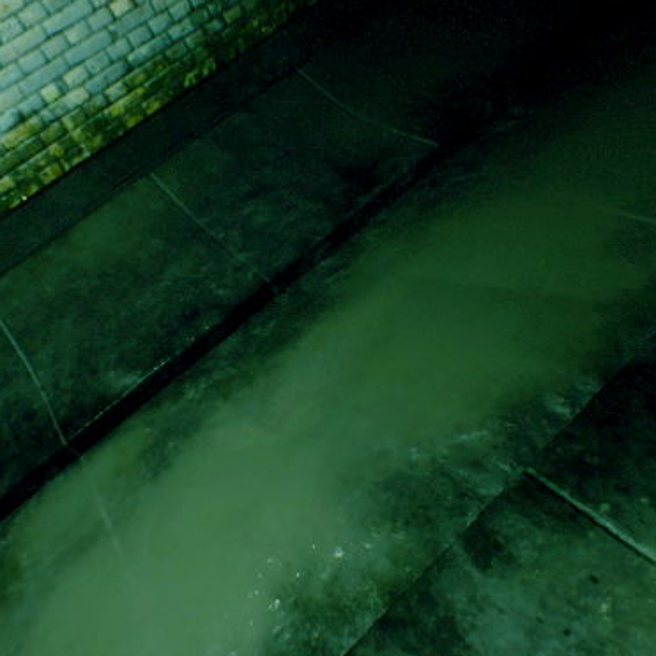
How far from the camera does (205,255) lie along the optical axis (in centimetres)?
327

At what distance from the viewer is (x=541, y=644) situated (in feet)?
4.64

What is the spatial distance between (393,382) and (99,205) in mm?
2354

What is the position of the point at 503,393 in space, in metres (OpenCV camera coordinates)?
(0.64, 0.24, 2.10)

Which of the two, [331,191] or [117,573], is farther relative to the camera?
[331,191]

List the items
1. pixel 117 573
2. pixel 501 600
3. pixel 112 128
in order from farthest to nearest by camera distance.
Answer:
pixel 112 128
pixel 117 573
pixel 501 600

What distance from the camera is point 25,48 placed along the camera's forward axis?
3148 millimetres

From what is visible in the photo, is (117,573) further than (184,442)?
No

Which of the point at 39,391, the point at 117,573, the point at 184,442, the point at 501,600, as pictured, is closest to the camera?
the point at 501,600

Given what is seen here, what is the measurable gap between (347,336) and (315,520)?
2.87 ft

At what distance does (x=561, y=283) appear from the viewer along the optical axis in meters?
2.34

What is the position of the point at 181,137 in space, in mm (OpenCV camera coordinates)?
(-982, -1280, 3739)

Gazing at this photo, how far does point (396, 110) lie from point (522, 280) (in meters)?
1.70

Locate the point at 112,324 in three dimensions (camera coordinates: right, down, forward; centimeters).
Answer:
(-120, -2, 314)

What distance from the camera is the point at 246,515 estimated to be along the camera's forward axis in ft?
7.12

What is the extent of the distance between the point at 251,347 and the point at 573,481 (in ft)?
5.37

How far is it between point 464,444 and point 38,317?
256 centimetres

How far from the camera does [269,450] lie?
2.34m

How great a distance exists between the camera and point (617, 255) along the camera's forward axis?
2.33m

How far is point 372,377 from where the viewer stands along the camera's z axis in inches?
94.2

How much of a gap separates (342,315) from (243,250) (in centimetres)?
82

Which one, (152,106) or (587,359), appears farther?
(152,106)

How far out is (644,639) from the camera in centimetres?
133
